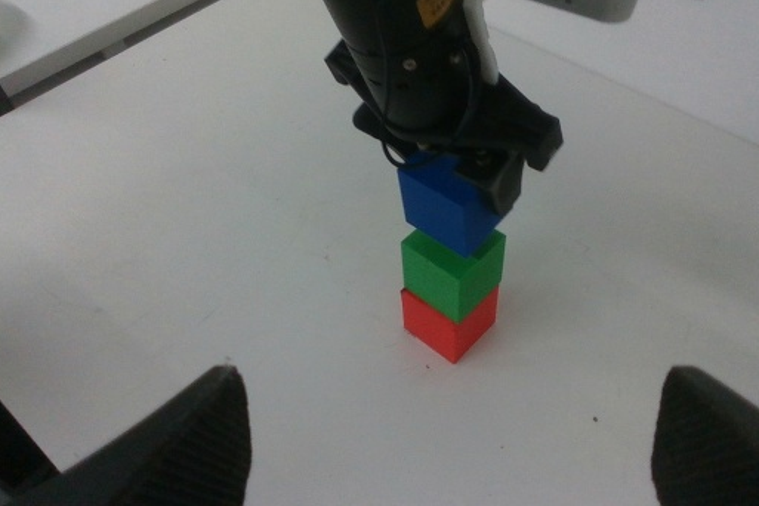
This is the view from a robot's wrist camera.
How far are you from the green cube seen at (450, 278)? Measure from the fingertips. (in mm) Tell me briefly.
Answer:
Estimated at 302 mm.
